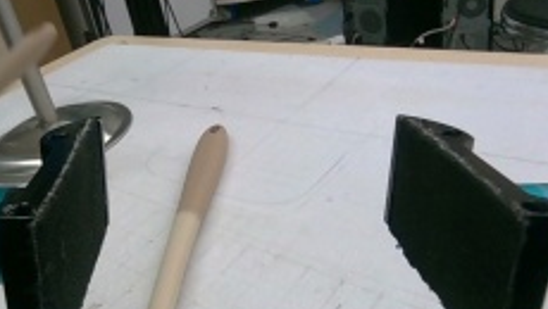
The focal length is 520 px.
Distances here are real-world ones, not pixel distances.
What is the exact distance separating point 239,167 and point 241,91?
13.4cm

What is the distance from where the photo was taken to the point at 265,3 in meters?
3.146

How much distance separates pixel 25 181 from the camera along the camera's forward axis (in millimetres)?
405

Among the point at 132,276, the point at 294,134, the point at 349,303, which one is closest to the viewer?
the point at 349,303

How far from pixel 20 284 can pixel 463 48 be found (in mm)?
1872

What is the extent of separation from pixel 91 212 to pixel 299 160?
0.278 m

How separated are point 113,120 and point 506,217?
43.5 centimetres

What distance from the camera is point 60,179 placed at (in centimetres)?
7.5

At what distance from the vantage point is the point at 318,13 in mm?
2872

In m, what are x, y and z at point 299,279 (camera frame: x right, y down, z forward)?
(0.012, 0.063, 0.267)

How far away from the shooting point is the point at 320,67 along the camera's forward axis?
0.498m

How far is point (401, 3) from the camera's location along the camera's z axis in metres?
1.731

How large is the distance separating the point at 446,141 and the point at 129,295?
0.225 metres

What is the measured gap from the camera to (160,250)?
0.302 meters

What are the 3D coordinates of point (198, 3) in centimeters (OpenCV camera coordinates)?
(-40.8, -82.2, 275.6)

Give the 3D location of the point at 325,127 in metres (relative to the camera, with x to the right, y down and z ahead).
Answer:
(0.037, -0.021, 0.396)

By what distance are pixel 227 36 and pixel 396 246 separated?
2.663m

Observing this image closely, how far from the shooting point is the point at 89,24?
7.429ft

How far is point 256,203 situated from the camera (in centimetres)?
32.8

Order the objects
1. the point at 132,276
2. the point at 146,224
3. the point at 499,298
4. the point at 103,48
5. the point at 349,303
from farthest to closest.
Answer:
the point at 103,48 → the point at 146,224 → the point at 132,276 → the point at 349,303 → the point at 499,298

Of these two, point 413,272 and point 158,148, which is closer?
point 413,272

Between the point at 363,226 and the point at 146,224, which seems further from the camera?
the point at 146,224
